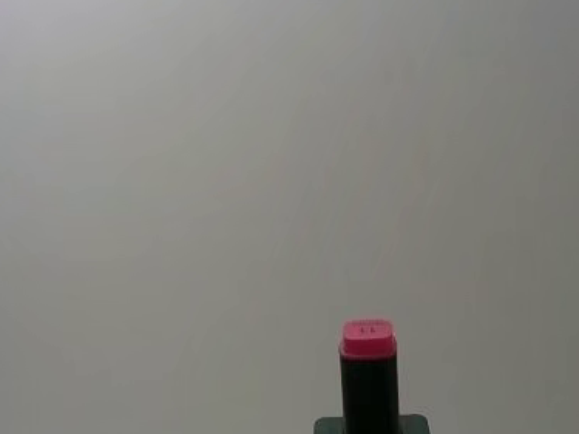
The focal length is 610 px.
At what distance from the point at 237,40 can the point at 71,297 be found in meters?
0.281

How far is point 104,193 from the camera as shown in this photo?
0.542m

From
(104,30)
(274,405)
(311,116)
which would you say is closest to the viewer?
(311,116)

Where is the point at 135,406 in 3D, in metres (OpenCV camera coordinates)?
(-0.137, 0.170, 0.549)

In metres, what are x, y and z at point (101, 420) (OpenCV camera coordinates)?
(-0.173, 0.189, 0.570)

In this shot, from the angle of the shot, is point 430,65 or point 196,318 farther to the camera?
point 196,318

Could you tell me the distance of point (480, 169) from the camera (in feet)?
1.246

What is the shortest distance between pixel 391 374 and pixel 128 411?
1.550 ft

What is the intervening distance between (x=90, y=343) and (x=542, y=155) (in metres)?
0.423

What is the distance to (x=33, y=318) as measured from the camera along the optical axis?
0.605 meters

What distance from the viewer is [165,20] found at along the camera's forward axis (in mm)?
496

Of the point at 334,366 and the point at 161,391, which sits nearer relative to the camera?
the point at 334,366

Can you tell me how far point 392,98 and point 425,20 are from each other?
0.172ft

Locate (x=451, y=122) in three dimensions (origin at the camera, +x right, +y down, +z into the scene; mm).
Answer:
(105, -61, 387)

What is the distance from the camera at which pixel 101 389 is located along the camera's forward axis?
56.7 centimetres

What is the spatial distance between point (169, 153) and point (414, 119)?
20.7cm

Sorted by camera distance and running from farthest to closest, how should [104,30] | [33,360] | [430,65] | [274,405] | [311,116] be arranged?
[33,360] → [104,30] → [274,405] → [311,116] → [430,65]

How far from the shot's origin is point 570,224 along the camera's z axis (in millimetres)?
353

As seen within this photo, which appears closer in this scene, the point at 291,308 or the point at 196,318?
the point at 291,308

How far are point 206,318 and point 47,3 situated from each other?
12.00 inches

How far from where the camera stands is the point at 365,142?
419 mm

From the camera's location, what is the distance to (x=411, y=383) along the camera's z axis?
0.414 m

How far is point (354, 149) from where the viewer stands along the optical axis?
0.423 m
